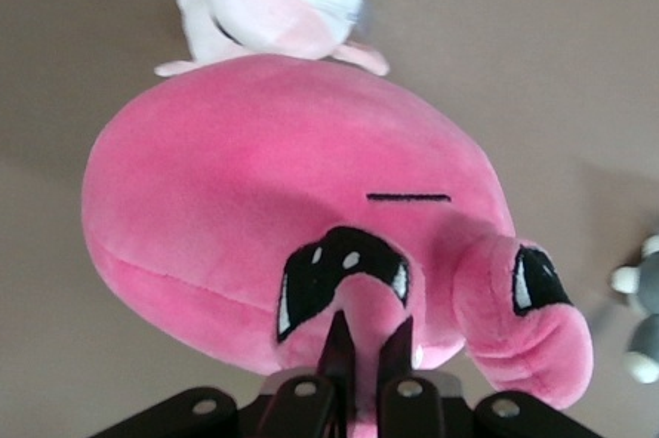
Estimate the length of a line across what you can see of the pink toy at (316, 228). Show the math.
Real span ≈ 18.8 cm
Opposite edges: (121, 114), (585, 387)
Apparent span = √((585 - 121)² + (387 - 114)²) = 538 px
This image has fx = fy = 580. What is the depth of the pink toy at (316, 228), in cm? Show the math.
Distance = focal length · real span / apparent span = 580 · 18.8 / 538 = 20.3 cm
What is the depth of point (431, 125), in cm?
22.8
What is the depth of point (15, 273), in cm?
49.2
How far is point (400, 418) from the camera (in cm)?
10.6
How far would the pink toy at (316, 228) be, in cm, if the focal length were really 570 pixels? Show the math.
Distance = focal length · real span / apparent span = 570 · 18.8 / 538 = 19.9 cm
